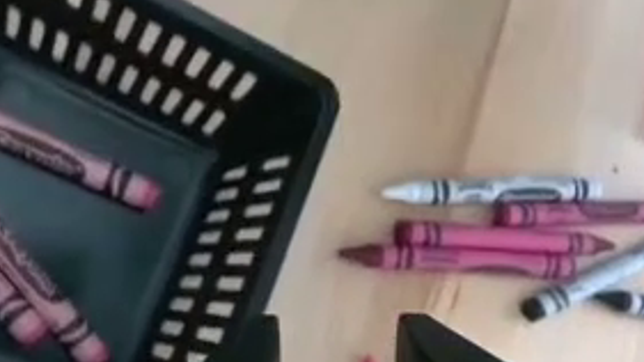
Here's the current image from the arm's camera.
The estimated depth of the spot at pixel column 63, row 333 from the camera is 196 millimetres.
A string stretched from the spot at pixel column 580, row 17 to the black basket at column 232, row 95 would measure 169 millimetres.
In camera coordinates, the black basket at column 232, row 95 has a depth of 203 millimetres.
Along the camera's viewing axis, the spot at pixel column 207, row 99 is 207 millimetres out.
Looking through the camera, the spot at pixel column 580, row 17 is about 306 millimetres away.
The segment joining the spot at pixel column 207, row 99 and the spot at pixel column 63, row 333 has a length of 76 millimetres.
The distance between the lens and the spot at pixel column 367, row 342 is 242 millimetres.
